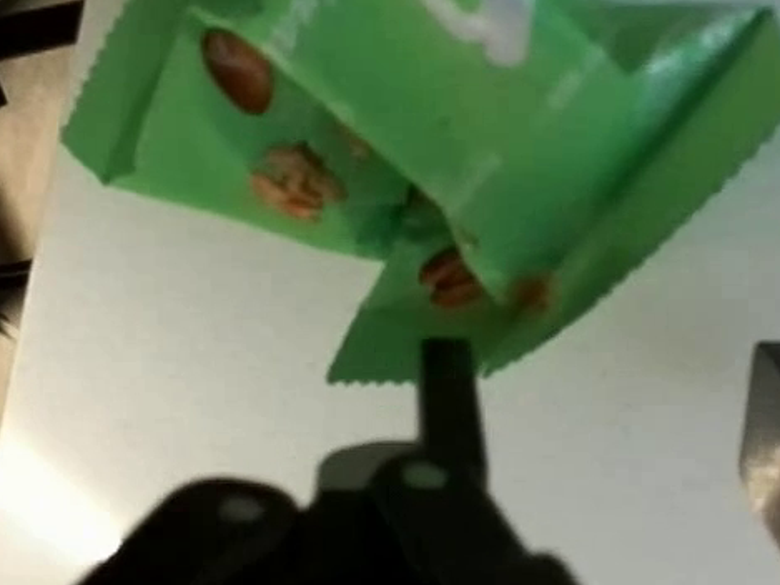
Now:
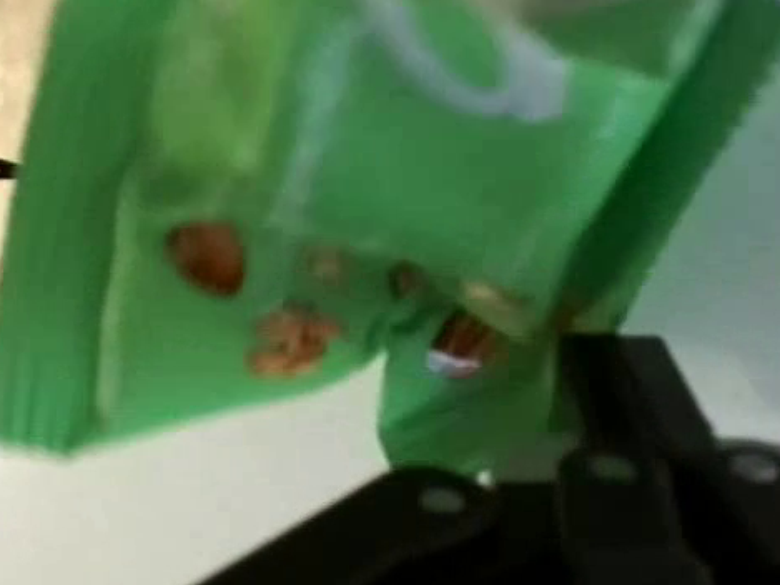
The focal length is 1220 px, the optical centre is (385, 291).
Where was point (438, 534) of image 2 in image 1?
on the gripper
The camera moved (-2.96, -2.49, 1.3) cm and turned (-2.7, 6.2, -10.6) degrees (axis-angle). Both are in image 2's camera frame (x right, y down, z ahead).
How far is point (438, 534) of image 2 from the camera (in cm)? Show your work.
In image 1: it moves with the camera, so can't triangulate
Estimated depth ≈ 11.4 cm
